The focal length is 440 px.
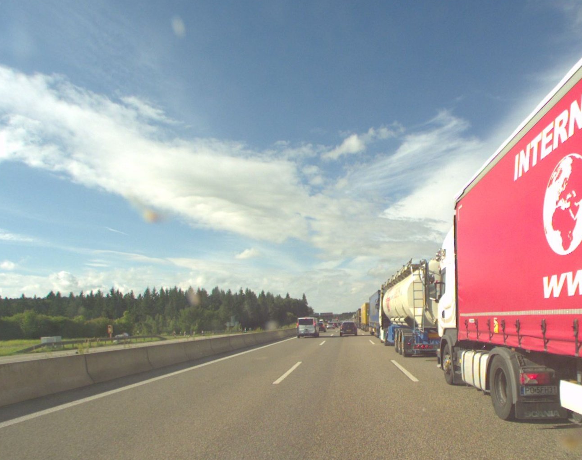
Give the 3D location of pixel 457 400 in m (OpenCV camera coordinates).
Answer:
(3.09, 3.06, 7.36)

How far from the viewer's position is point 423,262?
1620 centimetres

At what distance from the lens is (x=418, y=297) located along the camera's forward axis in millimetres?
15603

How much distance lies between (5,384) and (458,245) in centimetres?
947

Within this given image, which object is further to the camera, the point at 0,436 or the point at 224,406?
the point at 224,406

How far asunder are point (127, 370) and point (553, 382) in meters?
12.3

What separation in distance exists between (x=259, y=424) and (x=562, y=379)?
4230 millimetres

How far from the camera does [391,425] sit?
230 inches

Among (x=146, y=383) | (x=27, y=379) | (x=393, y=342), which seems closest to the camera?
(x=27, y=379)

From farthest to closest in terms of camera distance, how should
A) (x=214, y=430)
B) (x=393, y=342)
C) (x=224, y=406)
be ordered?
(x=393, y=342) > (x=224, y=406) > (x=214, y=430)

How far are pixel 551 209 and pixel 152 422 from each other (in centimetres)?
623

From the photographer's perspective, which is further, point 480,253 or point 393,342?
point 393,342

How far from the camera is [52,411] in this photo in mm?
7886

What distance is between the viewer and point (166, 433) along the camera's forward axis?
6.01 m

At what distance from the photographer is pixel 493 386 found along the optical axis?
6.27 meters

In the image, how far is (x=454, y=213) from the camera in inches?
361

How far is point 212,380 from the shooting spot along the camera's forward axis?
1166 cm

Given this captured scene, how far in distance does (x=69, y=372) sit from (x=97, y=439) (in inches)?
235

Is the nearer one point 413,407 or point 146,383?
point 413,407

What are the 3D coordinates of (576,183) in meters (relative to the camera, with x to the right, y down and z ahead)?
(2.88, -0.48, 4.25)

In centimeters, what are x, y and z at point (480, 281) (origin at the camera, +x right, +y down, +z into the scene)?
(323, 84, 707)

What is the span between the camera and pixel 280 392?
9.16 metres

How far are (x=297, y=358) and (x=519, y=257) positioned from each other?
13972mm
